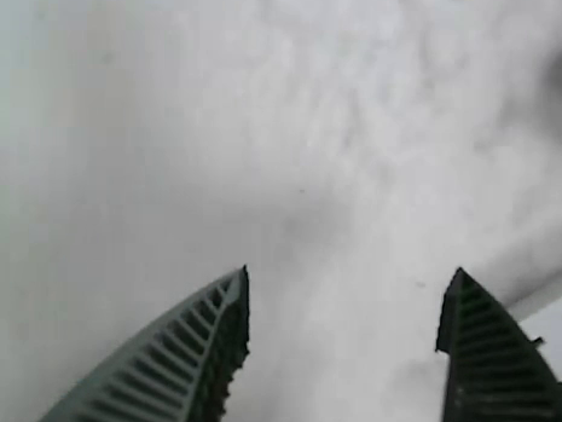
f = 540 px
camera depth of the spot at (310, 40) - 192 mm
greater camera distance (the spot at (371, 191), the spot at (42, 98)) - the spot at (42, 98)
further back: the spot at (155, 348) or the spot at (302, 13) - the spot at (302, 13)
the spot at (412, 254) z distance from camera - 174 mm
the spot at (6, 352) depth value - 201 mm
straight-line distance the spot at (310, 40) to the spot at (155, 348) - 130 mm
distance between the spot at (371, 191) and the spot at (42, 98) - 133 mm
